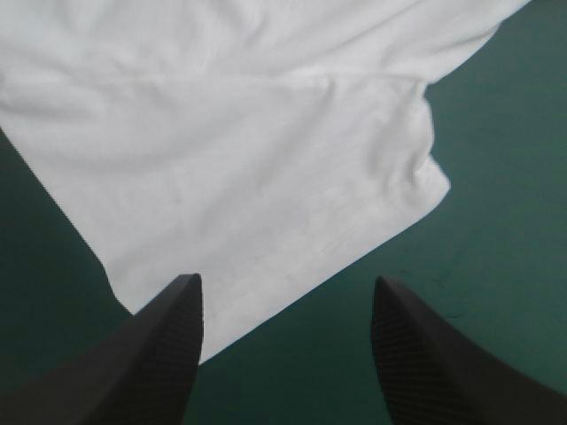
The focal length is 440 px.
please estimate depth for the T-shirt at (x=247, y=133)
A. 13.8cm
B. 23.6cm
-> B
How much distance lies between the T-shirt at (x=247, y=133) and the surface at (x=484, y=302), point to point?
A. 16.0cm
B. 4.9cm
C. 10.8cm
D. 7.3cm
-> A
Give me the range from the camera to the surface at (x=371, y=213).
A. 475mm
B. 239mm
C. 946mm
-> B
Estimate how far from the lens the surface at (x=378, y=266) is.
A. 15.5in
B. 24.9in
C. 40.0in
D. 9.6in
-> D
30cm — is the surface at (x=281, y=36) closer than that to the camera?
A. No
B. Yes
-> B
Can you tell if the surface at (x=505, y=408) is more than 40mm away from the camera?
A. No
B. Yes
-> B
